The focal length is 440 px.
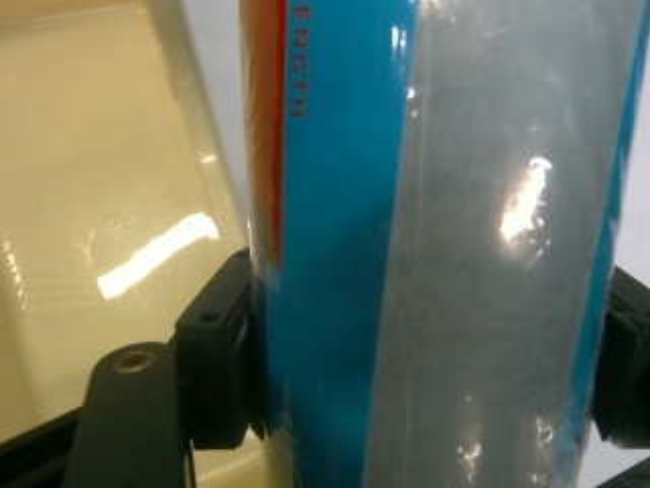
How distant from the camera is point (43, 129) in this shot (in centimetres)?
31.1

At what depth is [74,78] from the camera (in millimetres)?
314

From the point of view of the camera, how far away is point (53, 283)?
0.308 m

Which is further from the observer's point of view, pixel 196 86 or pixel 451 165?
pixel 196 86

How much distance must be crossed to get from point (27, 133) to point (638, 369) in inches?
14.15

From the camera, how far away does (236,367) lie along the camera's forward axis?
7.3cm

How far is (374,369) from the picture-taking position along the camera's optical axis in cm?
6.4

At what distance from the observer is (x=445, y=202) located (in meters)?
0.059

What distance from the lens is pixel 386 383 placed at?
0.064 m

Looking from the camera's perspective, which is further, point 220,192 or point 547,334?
point 220,192

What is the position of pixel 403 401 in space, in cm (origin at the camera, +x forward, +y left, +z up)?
(6.4, -1.2, -2.3)

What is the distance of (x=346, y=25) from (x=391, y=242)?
1.11 inches

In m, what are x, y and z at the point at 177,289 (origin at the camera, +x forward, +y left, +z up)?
(0.314, 0.100, -0.031)

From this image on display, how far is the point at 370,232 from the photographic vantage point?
6.0 centimetres

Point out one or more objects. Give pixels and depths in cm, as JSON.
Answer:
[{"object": "can", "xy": [443, 245], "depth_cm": 6.0}]

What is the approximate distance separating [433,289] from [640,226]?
40.3 cm

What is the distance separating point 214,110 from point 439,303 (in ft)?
0.976
